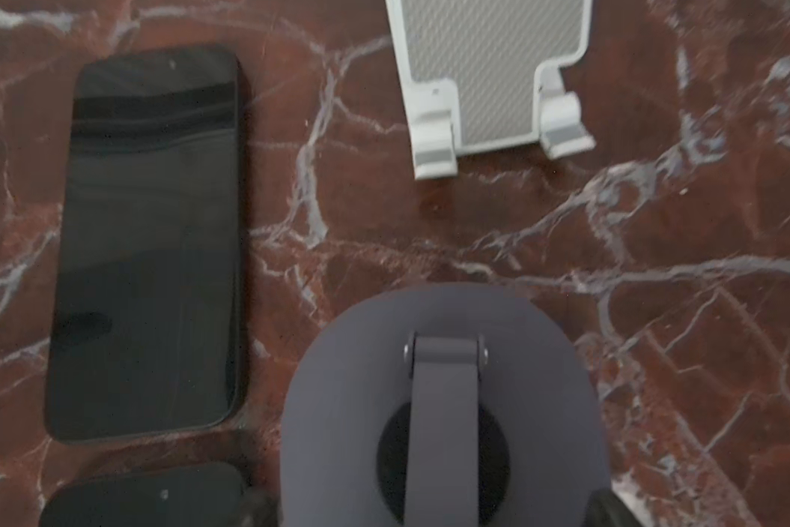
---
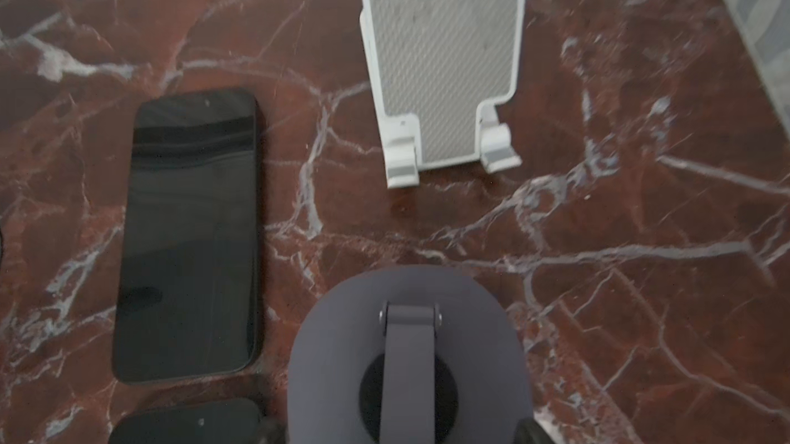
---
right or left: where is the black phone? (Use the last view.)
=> left
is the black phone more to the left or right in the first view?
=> left
